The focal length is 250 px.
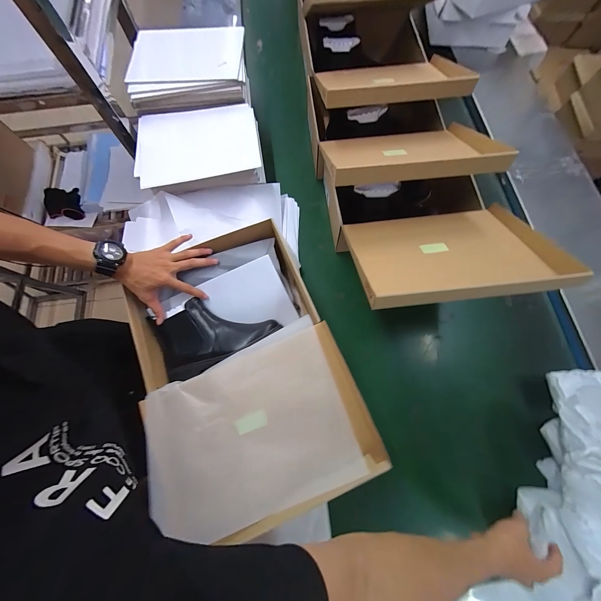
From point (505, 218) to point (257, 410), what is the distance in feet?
2.062

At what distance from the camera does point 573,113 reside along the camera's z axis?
1147 mm

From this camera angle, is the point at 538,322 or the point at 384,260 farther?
the point at 538,322

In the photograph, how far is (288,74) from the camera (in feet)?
3.305

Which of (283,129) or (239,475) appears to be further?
(283,129)

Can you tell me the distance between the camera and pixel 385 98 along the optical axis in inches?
22.90

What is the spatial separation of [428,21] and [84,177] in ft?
5.142

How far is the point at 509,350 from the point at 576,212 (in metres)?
0.456

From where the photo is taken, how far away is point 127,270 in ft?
1.554

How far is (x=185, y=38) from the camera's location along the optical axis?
2.421ft

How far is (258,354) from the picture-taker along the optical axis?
46.6 cm

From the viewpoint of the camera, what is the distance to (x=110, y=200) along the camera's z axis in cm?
96.6

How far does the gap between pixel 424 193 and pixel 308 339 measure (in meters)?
0.549

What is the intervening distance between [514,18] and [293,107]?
79.6 centimetres

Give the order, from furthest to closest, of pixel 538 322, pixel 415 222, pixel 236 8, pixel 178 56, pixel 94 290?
pixel 94 290, pixel 236 8, pixel 178 56, pixel 538 322, pixel 415 222

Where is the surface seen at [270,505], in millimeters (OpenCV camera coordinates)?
(-46, 316, 391)

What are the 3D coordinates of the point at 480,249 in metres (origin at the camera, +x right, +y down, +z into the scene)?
(0.348, -0.100, 0.490)

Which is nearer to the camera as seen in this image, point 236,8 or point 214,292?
point 214,292

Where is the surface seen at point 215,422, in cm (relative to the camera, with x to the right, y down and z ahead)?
(-14.6, 20.9, 43.3)

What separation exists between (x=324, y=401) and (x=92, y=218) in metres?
1.160

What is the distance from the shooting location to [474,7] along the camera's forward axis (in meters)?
0.761

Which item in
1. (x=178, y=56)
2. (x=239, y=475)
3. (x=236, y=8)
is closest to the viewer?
(x=239, y=475)

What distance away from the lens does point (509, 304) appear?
65.1 centimetres
